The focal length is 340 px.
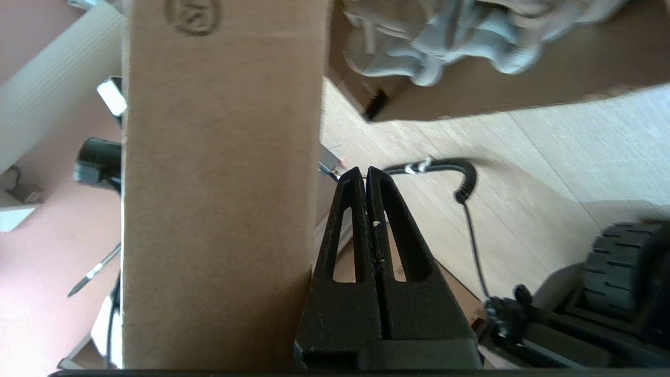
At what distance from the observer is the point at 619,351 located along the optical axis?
325mm

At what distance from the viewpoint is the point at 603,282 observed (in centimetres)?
36.3

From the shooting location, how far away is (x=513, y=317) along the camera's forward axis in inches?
15.81

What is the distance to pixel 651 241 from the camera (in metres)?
0.341

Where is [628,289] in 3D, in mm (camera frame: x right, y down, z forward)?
(300, 103, 341)

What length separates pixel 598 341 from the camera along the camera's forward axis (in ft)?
1.120

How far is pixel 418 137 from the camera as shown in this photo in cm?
61.4

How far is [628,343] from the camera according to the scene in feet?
1.045

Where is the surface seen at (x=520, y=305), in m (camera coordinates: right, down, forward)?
(0.229, 0.145, 0.417)

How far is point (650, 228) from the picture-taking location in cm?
34.7

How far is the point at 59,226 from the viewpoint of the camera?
1.328m
